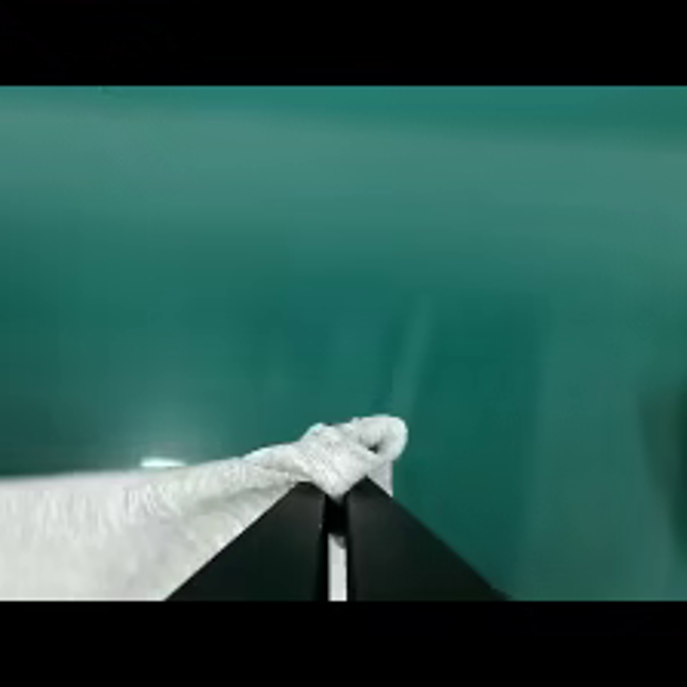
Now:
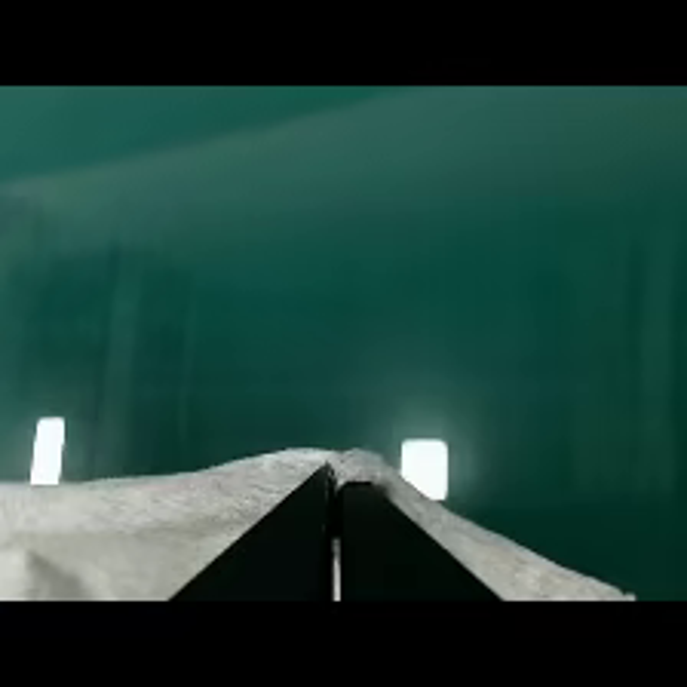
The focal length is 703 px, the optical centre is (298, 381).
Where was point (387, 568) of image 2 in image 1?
on the gripper
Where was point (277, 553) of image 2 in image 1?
on the gripper
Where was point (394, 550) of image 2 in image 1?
on the gripper
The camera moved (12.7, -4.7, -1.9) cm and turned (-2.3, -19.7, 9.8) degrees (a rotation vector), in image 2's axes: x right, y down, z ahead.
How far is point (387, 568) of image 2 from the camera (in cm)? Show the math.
Match in image 1: it moves with the camera, so can't triangulate
Depth by eye ~ 11.5 cm
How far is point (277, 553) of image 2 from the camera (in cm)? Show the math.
Match in image 1: it moves with the camera, so can't triangulate
Depth by eye ~ 12.0 cm
